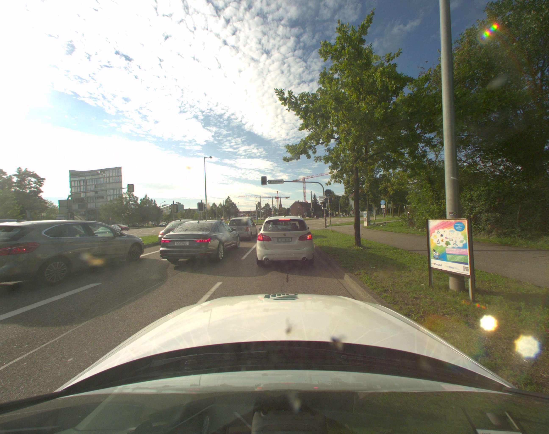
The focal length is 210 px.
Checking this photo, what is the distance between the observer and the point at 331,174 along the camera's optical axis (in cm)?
1036

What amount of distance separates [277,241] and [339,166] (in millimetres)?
5352

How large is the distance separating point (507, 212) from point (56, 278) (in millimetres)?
14410

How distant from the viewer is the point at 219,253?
23.7 ft

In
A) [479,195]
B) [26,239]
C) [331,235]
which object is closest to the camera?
[26,239]

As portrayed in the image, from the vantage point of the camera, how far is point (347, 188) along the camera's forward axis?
1241 inches

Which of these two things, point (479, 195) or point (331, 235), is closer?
point (479, 195)

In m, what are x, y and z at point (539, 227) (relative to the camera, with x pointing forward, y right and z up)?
(7.23, 9.20, -0.40)

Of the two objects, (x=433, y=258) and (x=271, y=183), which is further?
(x=271, y=183)

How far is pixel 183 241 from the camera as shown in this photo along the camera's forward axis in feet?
21.3

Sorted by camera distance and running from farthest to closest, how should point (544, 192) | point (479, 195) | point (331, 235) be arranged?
point (331, 235) → point (479, 195) → point (544, 192)

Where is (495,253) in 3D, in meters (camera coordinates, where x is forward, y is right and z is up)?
(5.96, 6.29, -1.07)

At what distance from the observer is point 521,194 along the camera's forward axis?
282 inches

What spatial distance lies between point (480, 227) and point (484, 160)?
2.92 m

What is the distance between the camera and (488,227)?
802cm

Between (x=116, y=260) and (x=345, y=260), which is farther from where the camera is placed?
(x=116, y=260)

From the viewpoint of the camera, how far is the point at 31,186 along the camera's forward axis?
48.7 meters

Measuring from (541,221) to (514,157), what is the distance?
2167 mm

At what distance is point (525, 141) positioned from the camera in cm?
672

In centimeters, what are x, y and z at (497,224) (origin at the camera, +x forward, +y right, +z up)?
(774, 827, -33)

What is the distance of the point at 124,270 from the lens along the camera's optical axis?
6361 mm

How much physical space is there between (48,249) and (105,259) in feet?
5.64

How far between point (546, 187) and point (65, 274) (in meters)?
14.1
